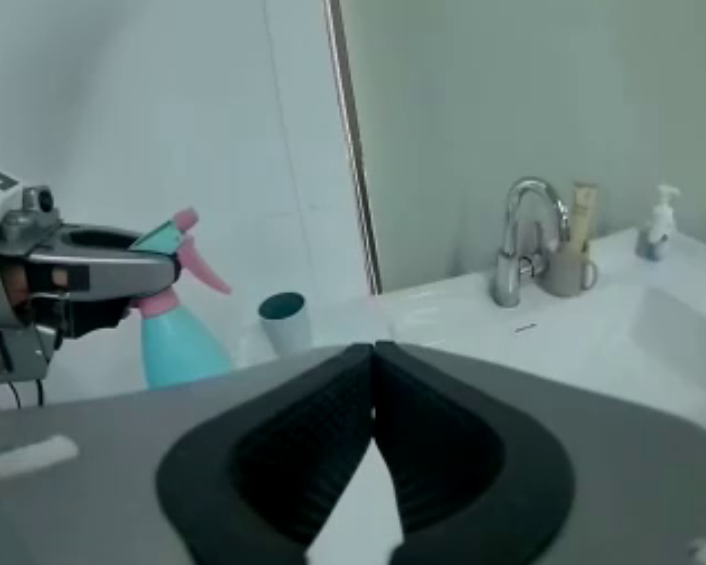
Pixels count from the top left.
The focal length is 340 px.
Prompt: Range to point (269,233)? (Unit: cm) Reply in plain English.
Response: Relative to the camera, point (269,233) sits at a depth of 59.5 cm.

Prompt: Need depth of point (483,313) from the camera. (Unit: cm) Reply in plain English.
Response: The depth at point (483,313) is 60.9 cm.

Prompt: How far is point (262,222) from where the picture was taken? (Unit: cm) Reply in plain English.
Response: Along the camera's viewing axis, point (262,222) is 58.4 cm out.

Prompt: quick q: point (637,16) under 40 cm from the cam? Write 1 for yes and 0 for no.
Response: 0

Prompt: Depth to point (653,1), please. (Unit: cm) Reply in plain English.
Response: In this image, the depth of point (653,1) is roughly 47.2 cm.

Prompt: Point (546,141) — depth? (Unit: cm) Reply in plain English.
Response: The estimated depth of point (546,141) from the camera is 65.6 cm.

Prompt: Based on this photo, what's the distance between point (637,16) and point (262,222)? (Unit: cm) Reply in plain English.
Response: Taking depth into account, point (637,16) and point (262,222) are 102.4 cm apart.

